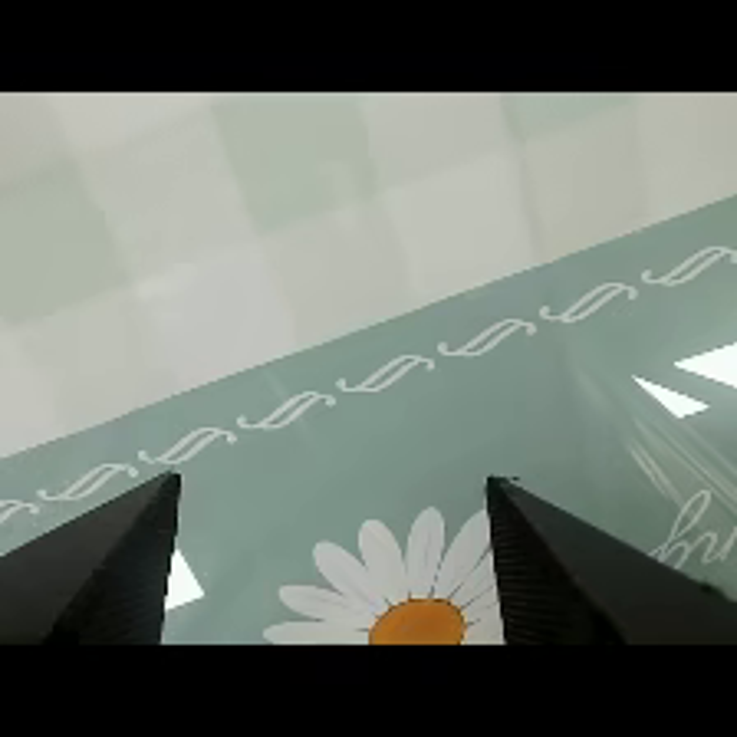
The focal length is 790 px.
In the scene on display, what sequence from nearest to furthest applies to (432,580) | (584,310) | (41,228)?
(41,228) → (584,310) → (432,580)

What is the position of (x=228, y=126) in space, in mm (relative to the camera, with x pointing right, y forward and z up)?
(-32, 223, 72)

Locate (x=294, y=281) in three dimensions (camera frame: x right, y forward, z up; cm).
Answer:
(-1.5, 24.6, 3.1)

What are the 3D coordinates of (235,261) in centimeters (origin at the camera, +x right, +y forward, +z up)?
(-3.3, 24.0, 3.6)

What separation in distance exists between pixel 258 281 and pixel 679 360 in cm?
15.0

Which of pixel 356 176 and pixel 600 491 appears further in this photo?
pixel 600 491

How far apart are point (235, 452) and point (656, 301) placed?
0.151m

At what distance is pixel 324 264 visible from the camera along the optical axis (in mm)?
245

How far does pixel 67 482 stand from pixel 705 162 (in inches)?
9.08

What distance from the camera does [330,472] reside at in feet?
0.909

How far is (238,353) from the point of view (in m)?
0.253

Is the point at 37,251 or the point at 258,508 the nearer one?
the point at 37,251

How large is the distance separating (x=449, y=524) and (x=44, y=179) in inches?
7.11

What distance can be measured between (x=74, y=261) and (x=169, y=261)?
0.028 meters

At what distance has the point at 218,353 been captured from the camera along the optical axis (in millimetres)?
253

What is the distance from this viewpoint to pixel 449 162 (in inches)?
9.31

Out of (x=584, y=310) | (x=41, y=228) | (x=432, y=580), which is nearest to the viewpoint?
(x=41, y=228)

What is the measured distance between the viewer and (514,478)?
0.945 ft

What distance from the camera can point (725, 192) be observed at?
0.831 feet

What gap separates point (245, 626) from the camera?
30.1 centimetres

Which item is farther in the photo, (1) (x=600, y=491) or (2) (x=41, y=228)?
(1) (x=600, y=491)

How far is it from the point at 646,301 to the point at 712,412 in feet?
0.183

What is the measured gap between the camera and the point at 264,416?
10.41 inches
